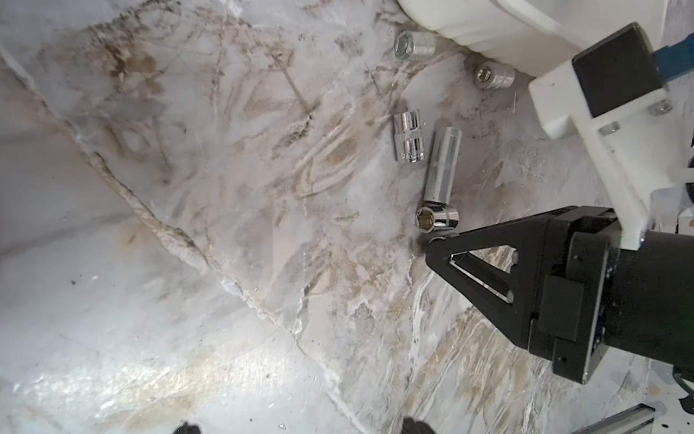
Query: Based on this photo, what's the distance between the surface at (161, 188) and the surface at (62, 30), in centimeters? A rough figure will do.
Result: 6
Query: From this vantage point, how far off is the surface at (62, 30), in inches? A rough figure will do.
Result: 5
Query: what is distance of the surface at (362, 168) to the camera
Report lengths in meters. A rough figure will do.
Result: 0.22
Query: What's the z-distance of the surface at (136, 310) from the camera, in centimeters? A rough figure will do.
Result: 15
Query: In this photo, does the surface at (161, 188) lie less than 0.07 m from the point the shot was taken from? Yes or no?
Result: No
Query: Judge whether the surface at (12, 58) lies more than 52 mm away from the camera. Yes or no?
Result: Yes
